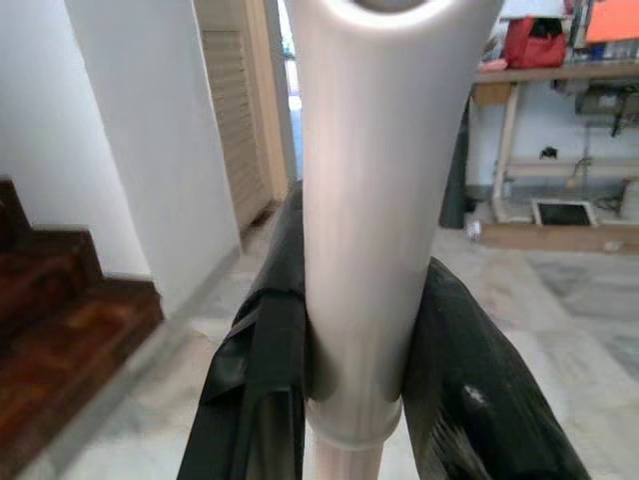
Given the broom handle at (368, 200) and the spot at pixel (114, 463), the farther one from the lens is the spot at pixel (114, 463).
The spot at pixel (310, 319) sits 7 centimetres from the camera.
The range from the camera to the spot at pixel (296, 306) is 7 centimetres.
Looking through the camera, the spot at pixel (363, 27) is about 6 centimetres away.
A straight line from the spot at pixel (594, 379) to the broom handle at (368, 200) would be 123 centimetres long.
